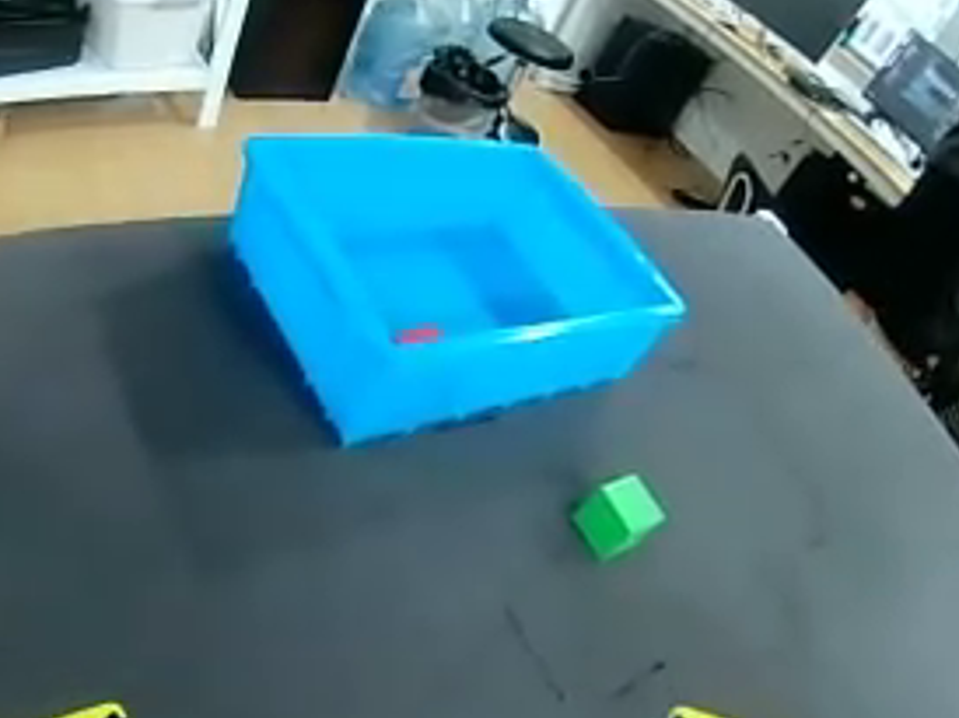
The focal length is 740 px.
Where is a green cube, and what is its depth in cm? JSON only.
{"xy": [614, 513], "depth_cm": 35.7}
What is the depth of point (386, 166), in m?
0.422
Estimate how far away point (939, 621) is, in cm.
45.9
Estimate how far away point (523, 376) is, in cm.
38.3
